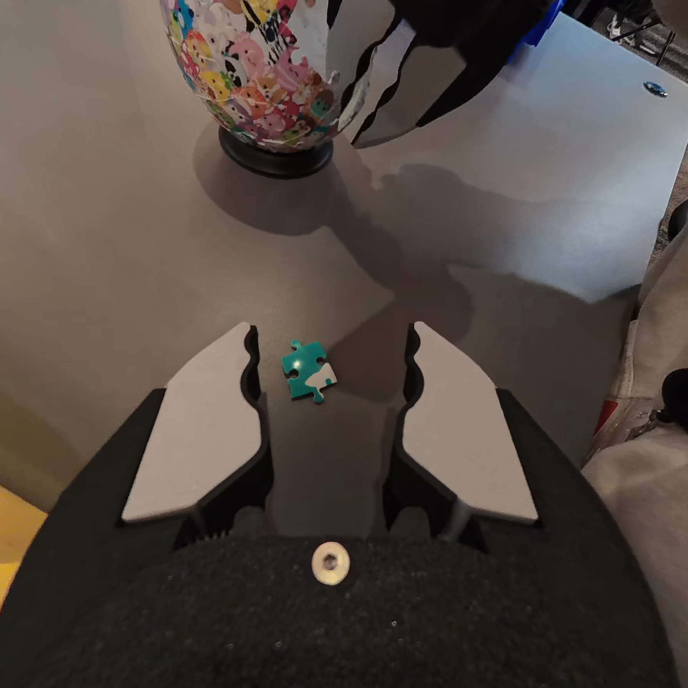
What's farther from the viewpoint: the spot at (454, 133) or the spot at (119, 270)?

The spot at (454, 133)

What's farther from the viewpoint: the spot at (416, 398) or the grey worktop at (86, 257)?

The grey worktop at (86, 257)

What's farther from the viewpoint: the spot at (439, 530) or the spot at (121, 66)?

The spot at (121, 66)

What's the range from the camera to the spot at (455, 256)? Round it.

24 centimetres

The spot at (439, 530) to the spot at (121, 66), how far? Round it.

38 centimetres

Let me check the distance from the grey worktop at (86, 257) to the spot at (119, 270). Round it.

2 centimetres

